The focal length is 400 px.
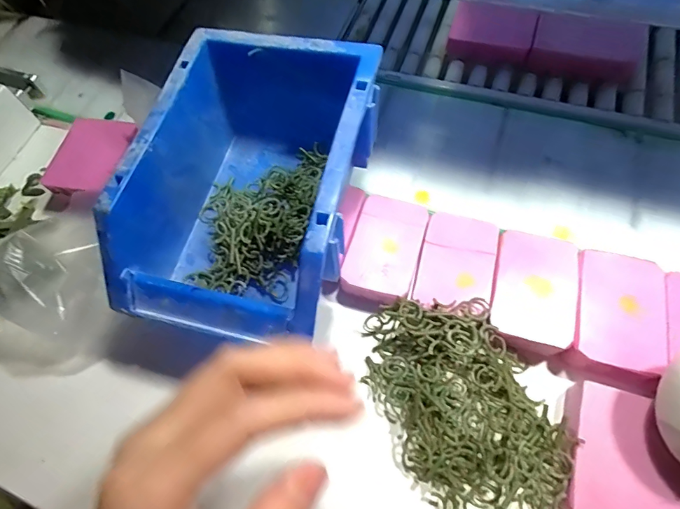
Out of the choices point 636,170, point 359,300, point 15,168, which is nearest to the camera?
point 359,300

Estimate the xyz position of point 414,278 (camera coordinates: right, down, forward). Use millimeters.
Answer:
(46, 16, 257)

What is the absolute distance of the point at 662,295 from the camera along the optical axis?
0.24m

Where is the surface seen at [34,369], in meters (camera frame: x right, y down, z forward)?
(-0.211, 0.080, 0.261)

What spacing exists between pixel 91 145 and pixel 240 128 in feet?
0.46

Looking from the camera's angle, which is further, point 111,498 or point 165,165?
point 165,165

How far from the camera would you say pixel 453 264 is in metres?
0.26

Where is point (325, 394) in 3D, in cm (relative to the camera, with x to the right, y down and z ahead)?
(-0.5, 5.1, 14.3)

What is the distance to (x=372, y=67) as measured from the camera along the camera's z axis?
0.23 metres

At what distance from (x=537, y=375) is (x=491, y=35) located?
28.1 centimetres

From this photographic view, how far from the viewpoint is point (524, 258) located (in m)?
0.26

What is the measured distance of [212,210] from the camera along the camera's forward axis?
0.917 ft

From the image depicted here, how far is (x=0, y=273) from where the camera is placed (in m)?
0.22

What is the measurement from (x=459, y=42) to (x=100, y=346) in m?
0.38

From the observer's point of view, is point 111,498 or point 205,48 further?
point 205,48

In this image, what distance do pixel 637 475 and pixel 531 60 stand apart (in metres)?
0.31

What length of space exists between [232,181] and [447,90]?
0.20 meters

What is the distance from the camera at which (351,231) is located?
274mm

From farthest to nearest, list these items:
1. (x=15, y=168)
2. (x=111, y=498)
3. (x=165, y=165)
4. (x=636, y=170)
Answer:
1. (x=15, y=168)
2. (x=636, y=170)
3. (x=165, y=165)
4. (x=111, y=498)

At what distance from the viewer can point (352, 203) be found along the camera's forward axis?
0.28 m

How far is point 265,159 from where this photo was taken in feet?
0.97

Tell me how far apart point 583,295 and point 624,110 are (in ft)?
0.61

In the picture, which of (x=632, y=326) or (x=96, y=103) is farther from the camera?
(x=96, y=103)
